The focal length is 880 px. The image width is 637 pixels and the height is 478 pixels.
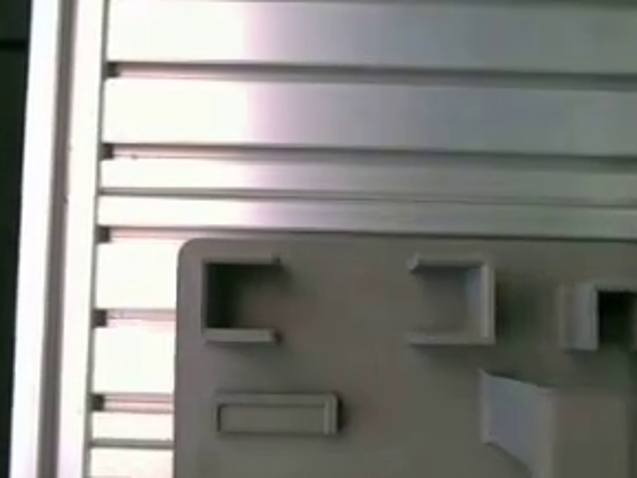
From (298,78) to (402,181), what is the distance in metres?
0.071

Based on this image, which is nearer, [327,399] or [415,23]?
[327,399]

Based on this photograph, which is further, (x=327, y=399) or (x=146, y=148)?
(x=146, y=148)

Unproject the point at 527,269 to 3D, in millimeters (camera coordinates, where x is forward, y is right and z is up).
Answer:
(407, 97, -15)

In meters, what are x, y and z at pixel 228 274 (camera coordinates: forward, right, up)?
(0.407, -0.042, -0.017)

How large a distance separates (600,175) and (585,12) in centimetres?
8.0

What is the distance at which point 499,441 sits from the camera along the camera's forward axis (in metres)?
0.373

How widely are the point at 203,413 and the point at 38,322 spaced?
0.090 m

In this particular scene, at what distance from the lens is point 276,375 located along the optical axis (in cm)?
40.2

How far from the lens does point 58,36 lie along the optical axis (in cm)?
42.5

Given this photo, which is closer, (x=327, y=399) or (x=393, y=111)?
(x=327, y=399)

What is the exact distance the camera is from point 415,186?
0.418 m

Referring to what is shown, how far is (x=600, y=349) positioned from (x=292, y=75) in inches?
7.63

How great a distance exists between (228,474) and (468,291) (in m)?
0.138

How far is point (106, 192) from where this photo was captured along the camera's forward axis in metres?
0.421

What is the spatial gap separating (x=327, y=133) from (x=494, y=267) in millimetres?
101

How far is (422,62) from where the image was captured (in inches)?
16.66

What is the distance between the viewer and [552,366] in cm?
40.2

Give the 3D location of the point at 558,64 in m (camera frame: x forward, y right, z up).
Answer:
(0.423, 0.115, 0.083)

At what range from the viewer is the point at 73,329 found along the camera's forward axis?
41.2 cm

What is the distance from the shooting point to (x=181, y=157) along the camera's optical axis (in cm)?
42.2
